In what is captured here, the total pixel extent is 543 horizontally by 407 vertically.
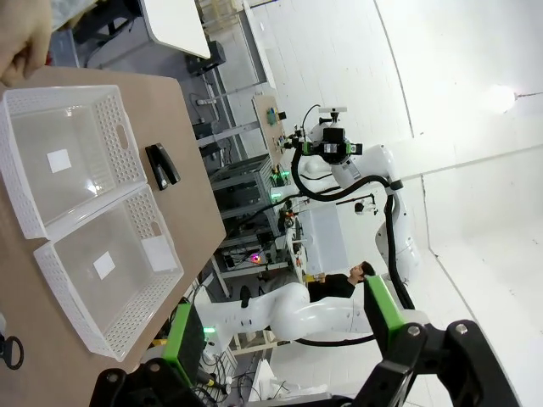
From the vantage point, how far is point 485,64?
2.721 metres

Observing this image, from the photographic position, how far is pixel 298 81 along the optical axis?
3.329m

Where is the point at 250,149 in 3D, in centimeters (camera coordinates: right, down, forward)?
(-19.3, -77.1, 385.8)

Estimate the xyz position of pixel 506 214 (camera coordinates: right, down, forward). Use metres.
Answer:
(3.219, 0.052, 3.240)

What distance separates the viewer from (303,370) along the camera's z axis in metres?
2.714

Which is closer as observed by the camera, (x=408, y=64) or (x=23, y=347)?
(x=23, y=347)

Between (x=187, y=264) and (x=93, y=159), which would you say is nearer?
(x=93, y=159)

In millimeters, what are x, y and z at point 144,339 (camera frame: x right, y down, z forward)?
(-263, 281, 592)

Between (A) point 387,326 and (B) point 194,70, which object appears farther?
(B) point 194,70

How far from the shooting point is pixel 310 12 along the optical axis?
301.0 cm

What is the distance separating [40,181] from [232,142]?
326.8 cm

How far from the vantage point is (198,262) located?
33.53 inches

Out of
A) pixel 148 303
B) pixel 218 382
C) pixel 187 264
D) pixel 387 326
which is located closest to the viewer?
pixel 387 326

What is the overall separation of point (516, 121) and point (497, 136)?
1.205 feet

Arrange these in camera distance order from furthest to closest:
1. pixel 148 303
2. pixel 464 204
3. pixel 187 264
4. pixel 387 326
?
pixel 464 204, pixel 187 264, pixel 148 303, pixel 387 326

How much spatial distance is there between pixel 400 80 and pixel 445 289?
2396 millimetres

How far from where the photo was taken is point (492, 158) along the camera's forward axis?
3.079 metres

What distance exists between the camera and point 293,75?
3313mm

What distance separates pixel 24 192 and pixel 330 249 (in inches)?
85.24

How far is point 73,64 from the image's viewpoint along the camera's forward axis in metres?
1.323

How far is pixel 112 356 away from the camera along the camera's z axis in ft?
1.299

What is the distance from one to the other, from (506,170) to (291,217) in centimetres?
297.8

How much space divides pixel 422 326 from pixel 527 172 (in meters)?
4.489
